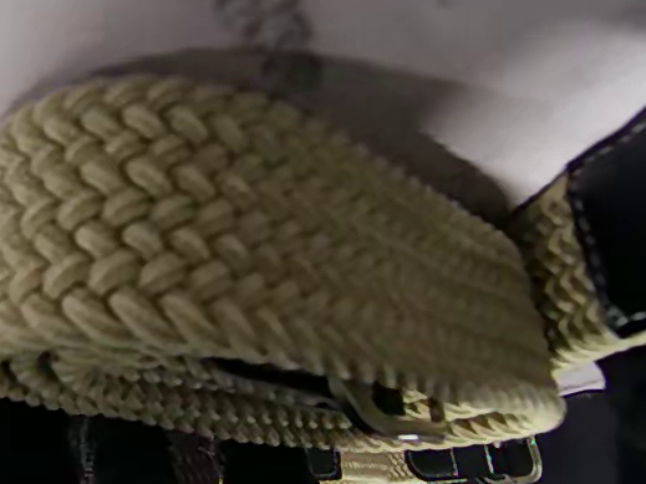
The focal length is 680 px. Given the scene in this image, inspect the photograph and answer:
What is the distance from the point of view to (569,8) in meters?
0.091

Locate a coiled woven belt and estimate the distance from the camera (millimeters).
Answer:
[247,268], 66 millimeters

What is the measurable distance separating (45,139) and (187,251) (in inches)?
0.82

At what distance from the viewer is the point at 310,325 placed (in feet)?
0.225

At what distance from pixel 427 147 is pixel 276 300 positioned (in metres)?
0.058

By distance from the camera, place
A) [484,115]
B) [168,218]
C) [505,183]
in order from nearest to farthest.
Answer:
[168,218] < [484,115] < [505,183]

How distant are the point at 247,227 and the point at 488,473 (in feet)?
1.260

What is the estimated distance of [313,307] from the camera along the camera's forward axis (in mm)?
69

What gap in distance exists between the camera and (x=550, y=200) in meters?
0.129

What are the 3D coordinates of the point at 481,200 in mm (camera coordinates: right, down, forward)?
(29, -8, 139)

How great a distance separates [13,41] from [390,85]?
0.051 m

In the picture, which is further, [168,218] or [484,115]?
[484,115]

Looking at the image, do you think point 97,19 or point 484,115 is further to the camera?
point 484,115

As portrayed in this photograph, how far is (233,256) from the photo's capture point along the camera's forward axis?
6.5cm

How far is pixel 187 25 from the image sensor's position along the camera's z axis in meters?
0.075

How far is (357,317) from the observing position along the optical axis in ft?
0.241

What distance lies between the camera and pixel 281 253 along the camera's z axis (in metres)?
0.068

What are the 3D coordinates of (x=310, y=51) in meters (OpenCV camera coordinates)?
(-0.002, -0.024, 0.087)
